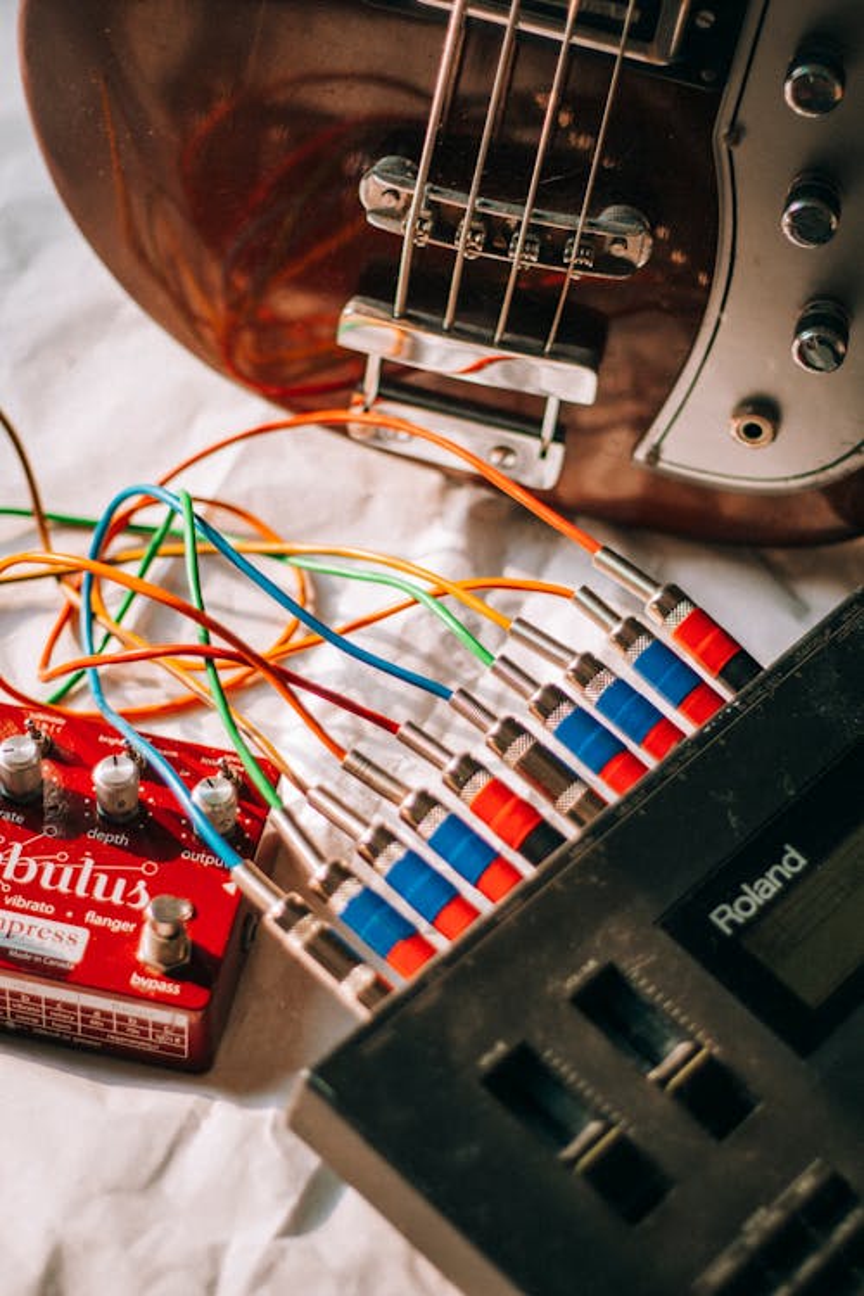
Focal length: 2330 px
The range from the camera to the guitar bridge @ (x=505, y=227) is 78.9 centimetres.
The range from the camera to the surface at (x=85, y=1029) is 73.8 centimetres.
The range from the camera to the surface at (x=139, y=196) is 80.4 centimetres.
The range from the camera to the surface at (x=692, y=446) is 84.3 centimetres.
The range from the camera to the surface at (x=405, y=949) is 68.7 centimetres.
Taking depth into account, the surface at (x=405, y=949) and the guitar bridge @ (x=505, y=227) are 25.5 centimetres apart.
